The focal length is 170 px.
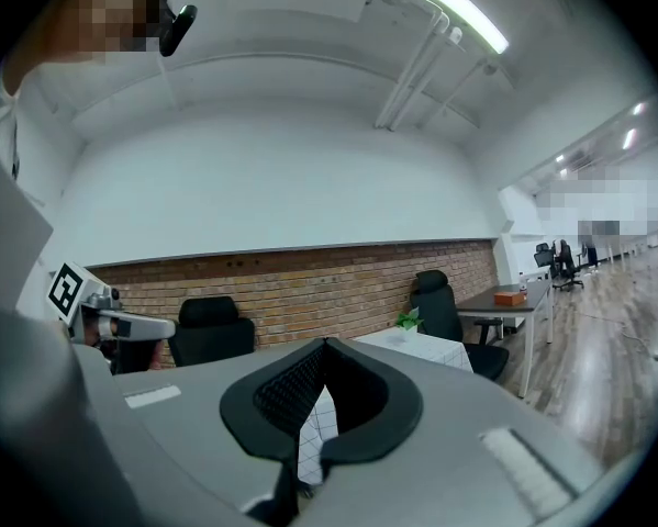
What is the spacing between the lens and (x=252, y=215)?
0.990 meters

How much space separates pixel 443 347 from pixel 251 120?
2.178 metres

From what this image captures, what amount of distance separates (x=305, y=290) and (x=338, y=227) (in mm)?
493

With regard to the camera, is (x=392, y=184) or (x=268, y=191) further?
(x=392, y=184)

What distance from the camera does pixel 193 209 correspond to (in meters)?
0.882

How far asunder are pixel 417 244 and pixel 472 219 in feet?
3.469

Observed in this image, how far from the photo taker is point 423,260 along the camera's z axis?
1.471 metres

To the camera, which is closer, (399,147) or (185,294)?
(185,294)

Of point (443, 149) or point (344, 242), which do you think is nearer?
point (344, 242)

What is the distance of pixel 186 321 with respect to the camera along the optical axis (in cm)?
75.0

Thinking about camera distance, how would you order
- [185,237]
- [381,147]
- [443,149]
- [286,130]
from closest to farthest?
[185,237] < [286,130] < [381,147] < [443,149]

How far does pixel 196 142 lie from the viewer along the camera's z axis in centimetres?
94.1

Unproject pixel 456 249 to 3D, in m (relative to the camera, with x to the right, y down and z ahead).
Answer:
(1.477, -0.150, 1.655)

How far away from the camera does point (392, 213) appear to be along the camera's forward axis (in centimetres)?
130.2

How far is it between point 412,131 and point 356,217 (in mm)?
1803

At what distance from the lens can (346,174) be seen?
4.129 feet

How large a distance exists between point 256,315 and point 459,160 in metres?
3.352

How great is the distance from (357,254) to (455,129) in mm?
2720

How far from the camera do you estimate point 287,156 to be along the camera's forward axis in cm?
114.4

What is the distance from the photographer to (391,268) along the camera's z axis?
1352mm

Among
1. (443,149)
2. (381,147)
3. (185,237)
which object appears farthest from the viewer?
(443,149)

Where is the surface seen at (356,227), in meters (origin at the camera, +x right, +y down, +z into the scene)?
(0.200, -0.259, 1.177)

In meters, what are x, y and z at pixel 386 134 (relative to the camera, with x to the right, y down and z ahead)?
(0.660, -1.463, 1.544)
